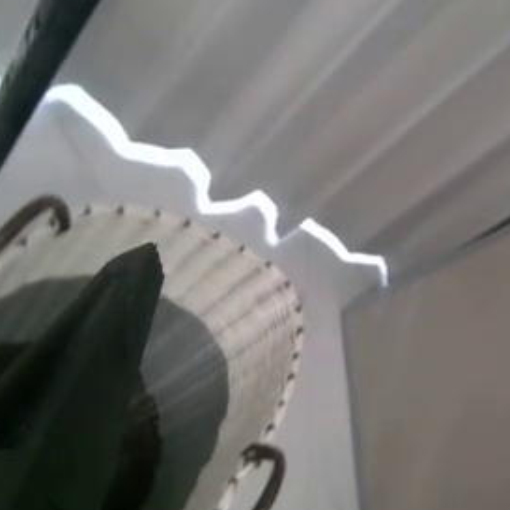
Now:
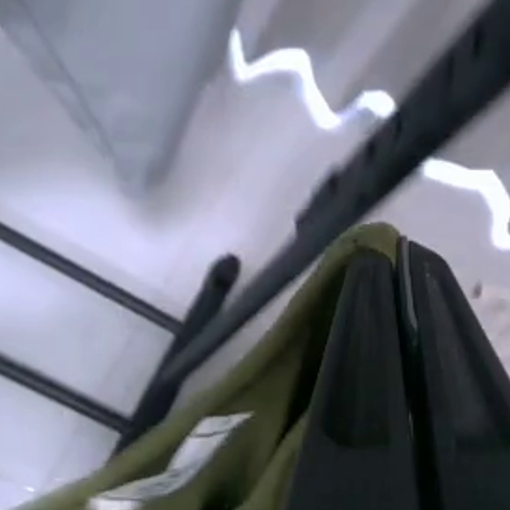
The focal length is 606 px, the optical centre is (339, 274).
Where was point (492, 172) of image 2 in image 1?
[189, 150]
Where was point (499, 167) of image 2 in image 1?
[194, 145]
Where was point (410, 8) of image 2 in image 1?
hidden
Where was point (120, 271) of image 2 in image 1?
out of view
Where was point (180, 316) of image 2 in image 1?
out of view
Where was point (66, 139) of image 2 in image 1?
out of view
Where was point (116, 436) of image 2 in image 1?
out of view
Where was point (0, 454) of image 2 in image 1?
out of view
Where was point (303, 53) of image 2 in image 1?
out of view
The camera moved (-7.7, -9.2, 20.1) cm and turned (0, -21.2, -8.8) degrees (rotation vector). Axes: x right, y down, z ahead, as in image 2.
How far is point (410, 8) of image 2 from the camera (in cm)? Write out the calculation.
Same point in image 1: hidden, so can't triangulate
Estimated depth ≈ 88.2 cm
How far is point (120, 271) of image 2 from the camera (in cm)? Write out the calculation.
Same point in image 1: out of view, so can't triangulate
Estimated depth ≈ 79.0 cm
